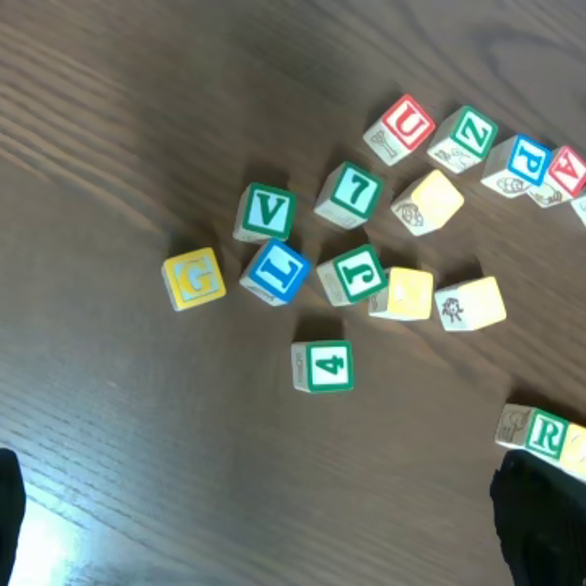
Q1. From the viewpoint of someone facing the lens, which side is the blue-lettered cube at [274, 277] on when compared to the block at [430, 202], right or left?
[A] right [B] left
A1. [A] right

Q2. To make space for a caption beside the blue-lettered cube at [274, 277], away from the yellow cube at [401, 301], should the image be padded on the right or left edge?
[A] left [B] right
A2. [A] left

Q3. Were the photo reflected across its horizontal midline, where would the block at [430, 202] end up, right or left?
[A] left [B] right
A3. [B] right

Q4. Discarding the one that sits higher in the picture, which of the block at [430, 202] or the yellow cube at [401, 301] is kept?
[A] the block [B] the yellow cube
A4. [B] the yellow cube

